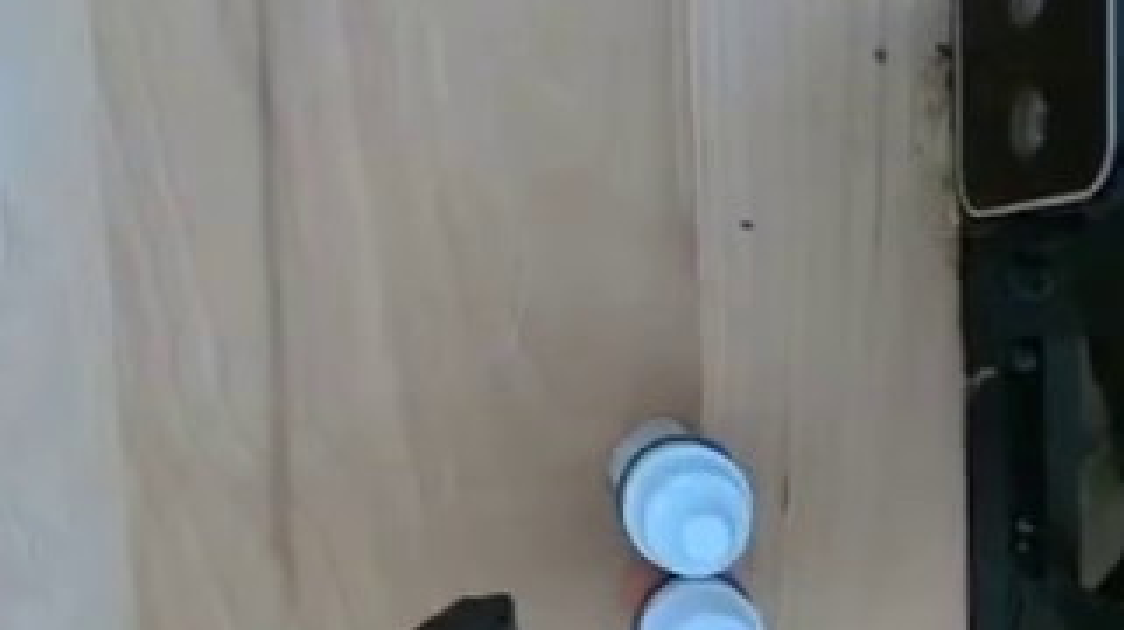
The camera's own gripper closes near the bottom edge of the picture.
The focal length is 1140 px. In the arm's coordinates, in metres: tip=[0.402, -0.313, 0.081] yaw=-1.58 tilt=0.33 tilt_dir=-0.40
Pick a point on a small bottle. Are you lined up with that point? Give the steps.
Small bottle: at (681, 477)
Spot straight below the gripper: (700, 559)
Error right in the image ≈ -0.001 m
Error up in the image ≈ 0.009 m
Image right, in the arm's axes = (cos(yaw), sin(yaw)) = (cos(-1.58), sin(-1.58)) = (-0.009, -1.000)
Image up, in the arm's axes = (-sin(yaw), cos(yaw)) = (1.000, -0.009)
Move = error right × image right + error up × image up = -0.001 × (-0.009, -1.000) + 0.009 × (1.000, -0.009) = (0.009, 0.001) m
Goal = tip + move = (0.402, -0.313) + (0.009, 0.001) = (0.411, -0.312) m
Length of the move = √(0.009² + 0.001²) = 0.009 m
Lined up (within 0.02 m)? 0.009 < 0.02, so yes
